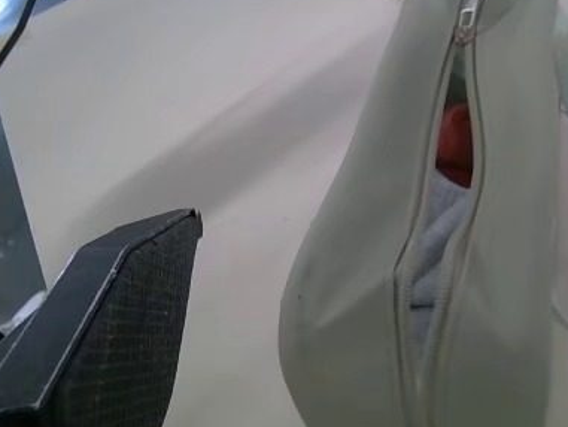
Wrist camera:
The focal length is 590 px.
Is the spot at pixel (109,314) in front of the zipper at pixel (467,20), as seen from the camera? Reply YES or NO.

YES.

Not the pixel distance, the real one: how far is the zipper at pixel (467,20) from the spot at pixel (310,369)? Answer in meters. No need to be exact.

0.18 m.

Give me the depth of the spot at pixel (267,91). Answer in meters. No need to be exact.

0.50 m.

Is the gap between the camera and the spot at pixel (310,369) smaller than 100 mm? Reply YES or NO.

NO.

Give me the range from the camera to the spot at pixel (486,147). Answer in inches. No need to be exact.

9 in.

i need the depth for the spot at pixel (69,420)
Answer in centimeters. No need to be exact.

6 cm.

